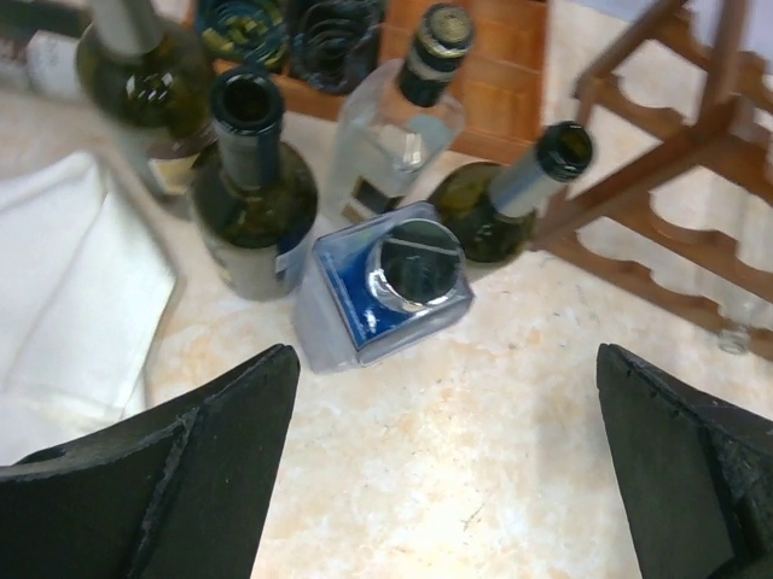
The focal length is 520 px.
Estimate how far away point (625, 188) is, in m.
0.41
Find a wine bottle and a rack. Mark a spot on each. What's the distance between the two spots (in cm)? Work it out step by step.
Wine bottle: at (144, 65), depth ≈ 26.5 cm
Rack: at (724, 144), depth ≈ 32.8 cm
Offset across the image ≈ 33.2 cm
Depth offset = 32.8 - 26.5 = 6.3 cm
Distance = √(offset across the image² + depth offset²) = √(33.2² + 6.3²) = 33.8 cm
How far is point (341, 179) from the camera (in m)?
0.41
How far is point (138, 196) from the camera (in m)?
0.45
